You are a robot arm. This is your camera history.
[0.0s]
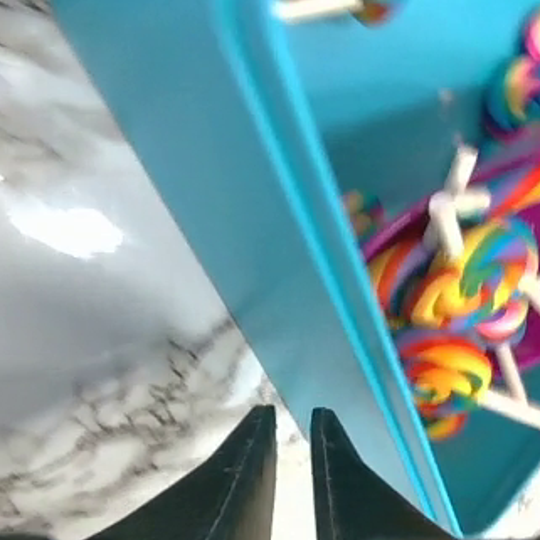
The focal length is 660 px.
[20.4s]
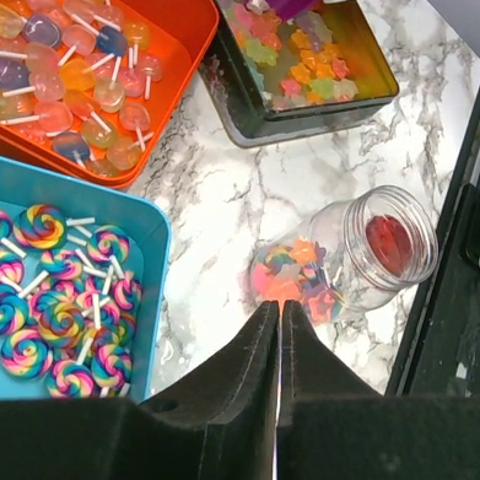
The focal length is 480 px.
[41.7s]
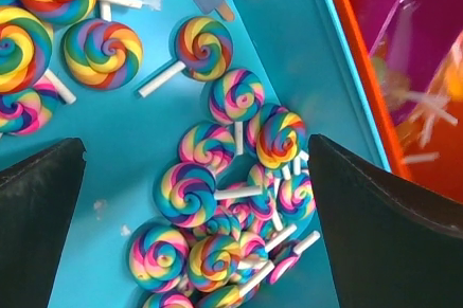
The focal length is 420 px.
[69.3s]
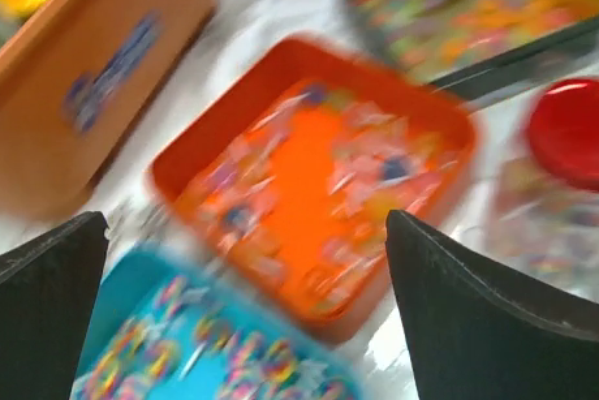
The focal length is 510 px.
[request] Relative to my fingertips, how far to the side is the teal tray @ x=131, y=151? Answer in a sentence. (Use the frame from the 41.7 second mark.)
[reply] Measured sideways from the fingers, the position of the teal tray @ x=131, y=151 is 2.4 cm left.
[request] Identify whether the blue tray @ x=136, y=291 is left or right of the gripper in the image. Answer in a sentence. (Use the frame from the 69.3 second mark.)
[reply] The blue tray @ x=136, y=291 lies to the gripper's left.
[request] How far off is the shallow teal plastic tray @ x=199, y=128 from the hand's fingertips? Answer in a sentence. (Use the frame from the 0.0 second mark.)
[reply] Distance from the claw tips to the shallow teal plastic tray @ x=199, y=128 is estimated at 7.0 cm.
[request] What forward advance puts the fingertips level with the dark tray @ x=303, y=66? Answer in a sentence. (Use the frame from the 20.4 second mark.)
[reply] Along where the gripper points, the separation between its tips and the dark tray @ x=303, y=66 is 35.0 cm.
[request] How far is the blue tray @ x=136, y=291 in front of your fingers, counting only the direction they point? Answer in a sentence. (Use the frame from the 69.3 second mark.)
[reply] Ignoring sideways offset, the blue tray @ x=136, y=291 is ahead of the fingertips along the tool axis by 8.4 cm.
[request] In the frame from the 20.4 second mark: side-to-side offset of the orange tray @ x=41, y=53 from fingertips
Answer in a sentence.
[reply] The lateral shift required before the jaws line up with the orange tray @ x=41, y=53 is 16.6 cm left.
